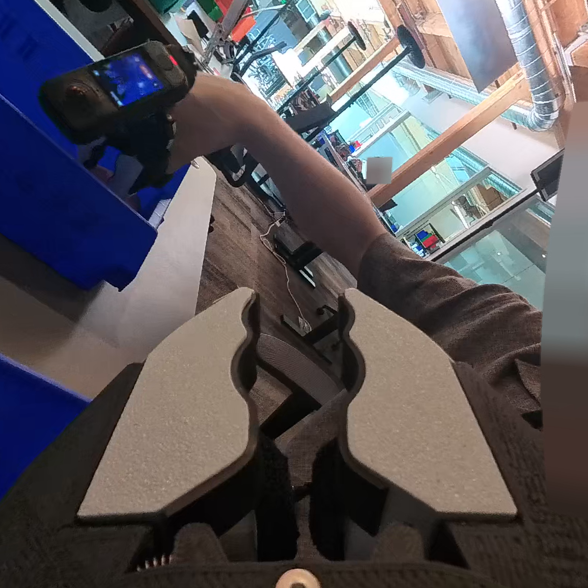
(1) Where along the depth axis is the spot at pixel (190,387), counting from the camera? Use a full sentence.
Solution: The camera's distance to the spot at pixel (190,387) comes out to 86 mm.
(2) Please tell me the depth of the spot at pixel (257,282) as seen from the camera. Use a full sentence.
Solution: Relative to the camera, the spot at pixel (257,282) sits at a depth of 2742 mm.
(3) Compute the depth of the spot at pixel (115,112) in camera coordinates. Use a full sentence.
Solution: The z-distance from the camera to the spot at pixel (115,112) is 313 mm.
(4) The spot at pixel (442,416) and the spot at pixel (545,16): which is further from the camera? Use a full sentence.
Solution: In terms of distance to the camera, between the spot at pixel (442,416) and the spot at pixel (545,16) the larger belongs to the spot at pixel (545,16).
(5) Distance from camera: which is greater, the spot at pixel (54,218) or the spot at pixel (353,216)? Use a full sentence.
Solution: Of the spot at pixel (54,218) and the spot at pixel (353,216), the one sitting further away is the spot at pixel (353,216).
